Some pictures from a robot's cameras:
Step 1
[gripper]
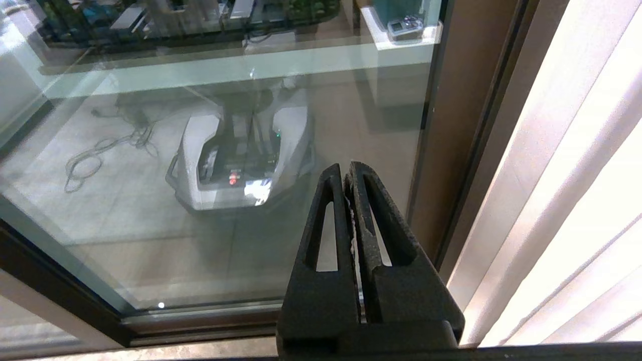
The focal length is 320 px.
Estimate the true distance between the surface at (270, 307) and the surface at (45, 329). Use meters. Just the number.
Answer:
0.725
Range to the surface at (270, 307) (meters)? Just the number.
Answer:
1.058
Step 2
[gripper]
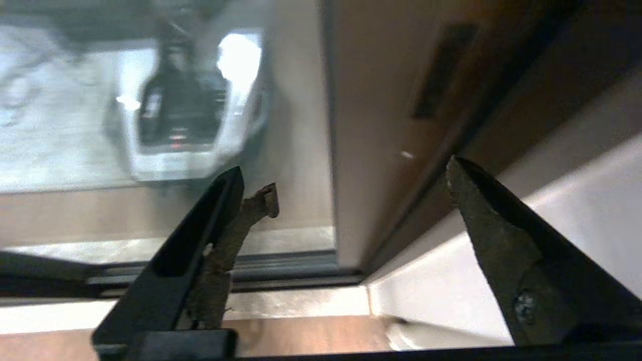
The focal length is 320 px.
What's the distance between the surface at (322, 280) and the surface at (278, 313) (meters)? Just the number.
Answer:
0.188
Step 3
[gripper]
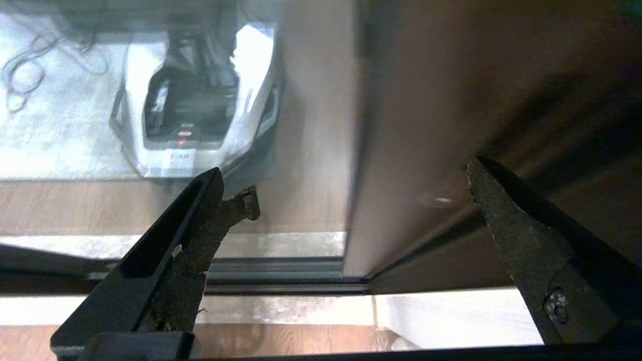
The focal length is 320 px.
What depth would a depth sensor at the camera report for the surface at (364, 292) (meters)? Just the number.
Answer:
1.068
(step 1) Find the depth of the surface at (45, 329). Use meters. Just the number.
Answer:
1.037
